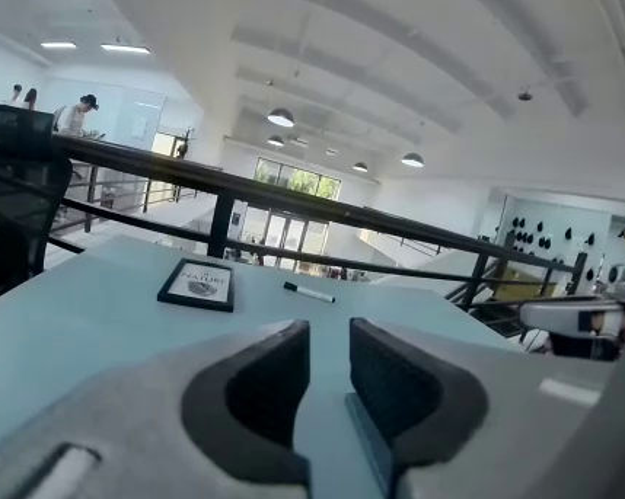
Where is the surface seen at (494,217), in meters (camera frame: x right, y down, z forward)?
(4.265, -0.619, 4.135)

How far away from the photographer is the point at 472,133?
3814 millimetres

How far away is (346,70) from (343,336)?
172.68 inches

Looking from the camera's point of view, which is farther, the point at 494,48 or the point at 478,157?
the point at 478,157

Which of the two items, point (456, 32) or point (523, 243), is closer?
point (456, 32)

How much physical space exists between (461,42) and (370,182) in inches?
179.89

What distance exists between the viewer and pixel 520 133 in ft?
9.045

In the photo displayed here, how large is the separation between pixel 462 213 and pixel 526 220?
1.671m

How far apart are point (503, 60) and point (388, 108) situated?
2594 millimetres

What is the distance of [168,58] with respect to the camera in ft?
6.585

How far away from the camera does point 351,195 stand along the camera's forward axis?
20.624 feet

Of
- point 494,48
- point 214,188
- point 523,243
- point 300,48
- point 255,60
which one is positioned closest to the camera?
point 214,188

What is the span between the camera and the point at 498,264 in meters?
3.216

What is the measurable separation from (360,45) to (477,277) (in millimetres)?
3694

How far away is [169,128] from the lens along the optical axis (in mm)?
3800

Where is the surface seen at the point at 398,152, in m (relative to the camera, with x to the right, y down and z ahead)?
(2.523, -2.836, 5.704)

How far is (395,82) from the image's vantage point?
315.9cm

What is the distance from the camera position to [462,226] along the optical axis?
4295mm

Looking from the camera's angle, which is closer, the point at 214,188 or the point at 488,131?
the point at 214,188

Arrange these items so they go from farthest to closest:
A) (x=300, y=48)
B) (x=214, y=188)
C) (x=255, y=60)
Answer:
(x=255, y=60) > (x=300, y=48) > (x=214, y=188)

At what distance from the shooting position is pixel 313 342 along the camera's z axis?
41.8 cm

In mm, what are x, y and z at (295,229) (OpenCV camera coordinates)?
(-498, -568, 6165)

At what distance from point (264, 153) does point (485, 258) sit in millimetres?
5879
